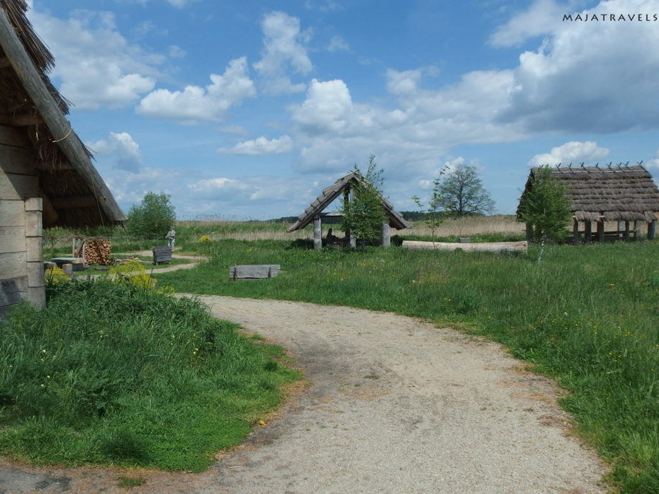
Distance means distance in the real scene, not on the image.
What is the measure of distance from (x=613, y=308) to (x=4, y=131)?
32.5 feet

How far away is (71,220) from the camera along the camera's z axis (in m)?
8.56

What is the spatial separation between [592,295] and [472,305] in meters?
2.30

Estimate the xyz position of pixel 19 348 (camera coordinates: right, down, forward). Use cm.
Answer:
(-316, 104, 545)

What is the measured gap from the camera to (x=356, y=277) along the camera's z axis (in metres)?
13.7

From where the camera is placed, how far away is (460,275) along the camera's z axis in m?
13.3

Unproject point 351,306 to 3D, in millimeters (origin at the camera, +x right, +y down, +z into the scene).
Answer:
(486, 1324, 11813)

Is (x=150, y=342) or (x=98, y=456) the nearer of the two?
(x=98, y=456)

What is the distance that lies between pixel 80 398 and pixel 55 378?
0.41 m

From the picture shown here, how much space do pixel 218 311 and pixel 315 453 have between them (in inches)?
279

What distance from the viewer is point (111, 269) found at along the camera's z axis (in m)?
10.0

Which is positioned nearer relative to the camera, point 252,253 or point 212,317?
point 212,317

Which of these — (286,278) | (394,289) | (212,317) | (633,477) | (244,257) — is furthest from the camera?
(244,257)

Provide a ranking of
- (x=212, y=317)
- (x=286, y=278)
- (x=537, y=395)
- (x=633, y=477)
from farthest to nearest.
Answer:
(x=286, y=278) > (x=212, y=317) > (x=537, y=395) > (x=633, y=477)

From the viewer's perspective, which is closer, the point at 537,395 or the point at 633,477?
the point at 633,477

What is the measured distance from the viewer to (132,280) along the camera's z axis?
9048mm

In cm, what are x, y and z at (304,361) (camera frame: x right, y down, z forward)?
(-35, 164, 763)

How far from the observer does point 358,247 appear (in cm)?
2175

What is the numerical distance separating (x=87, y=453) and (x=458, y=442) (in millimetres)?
3161

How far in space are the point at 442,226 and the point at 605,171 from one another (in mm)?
10875

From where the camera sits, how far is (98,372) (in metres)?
5.29

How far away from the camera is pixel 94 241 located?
24.1 metres

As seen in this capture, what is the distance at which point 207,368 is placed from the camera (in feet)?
21.9
